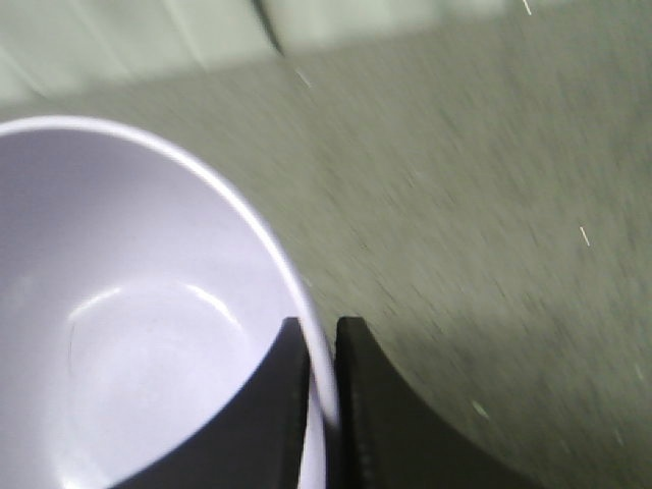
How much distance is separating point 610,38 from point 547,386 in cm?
30.4

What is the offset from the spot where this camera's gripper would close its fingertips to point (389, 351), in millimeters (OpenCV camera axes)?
(39, 46, 189)

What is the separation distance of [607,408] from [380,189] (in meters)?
0.205

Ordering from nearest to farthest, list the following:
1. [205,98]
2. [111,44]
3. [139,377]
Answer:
[139,377], [205,98], [111,44]

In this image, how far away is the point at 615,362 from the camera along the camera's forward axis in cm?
27.0

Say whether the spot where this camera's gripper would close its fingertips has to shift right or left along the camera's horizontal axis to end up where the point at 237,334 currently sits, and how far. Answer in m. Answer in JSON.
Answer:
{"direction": "left", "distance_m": 0.027}

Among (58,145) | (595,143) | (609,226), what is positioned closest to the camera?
(58,145)

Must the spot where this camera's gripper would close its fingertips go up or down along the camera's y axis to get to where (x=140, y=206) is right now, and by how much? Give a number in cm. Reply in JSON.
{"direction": "up", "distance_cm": 3.7}

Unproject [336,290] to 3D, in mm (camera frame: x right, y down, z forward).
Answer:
(7, 43, 346)

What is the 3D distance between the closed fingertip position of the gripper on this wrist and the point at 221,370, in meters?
0.049

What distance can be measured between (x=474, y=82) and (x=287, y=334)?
1.262ft

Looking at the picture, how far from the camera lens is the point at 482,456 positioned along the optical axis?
0.213 ft

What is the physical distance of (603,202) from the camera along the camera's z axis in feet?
1.077

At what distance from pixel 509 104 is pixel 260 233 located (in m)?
0.346

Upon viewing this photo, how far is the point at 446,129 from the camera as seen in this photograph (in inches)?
16.03

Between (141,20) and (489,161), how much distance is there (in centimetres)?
40.3

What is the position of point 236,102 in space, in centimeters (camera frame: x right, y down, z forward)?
(-9.1, -12.9, 51.3)

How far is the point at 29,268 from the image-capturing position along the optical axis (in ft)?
0.489

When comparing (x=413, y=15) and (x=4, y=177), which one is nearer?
(x=4, y=177)

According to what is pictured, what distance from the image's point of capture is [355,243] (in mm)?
365

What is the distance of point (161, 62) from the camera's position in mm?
586

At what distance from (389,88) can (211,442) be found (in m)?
0.429

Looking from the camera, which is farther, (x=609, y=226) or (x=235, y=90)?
(x=235, y=90)

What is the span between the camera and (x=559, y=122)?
1.241 ft

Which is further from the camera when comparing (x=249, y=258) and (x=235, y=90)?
(x=235, y=90)

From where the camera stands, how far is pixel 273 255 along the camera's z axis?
0.113 m

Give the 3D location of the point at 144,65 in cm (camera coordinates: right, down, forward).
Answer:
(-21.4, -19.3, 59.5)
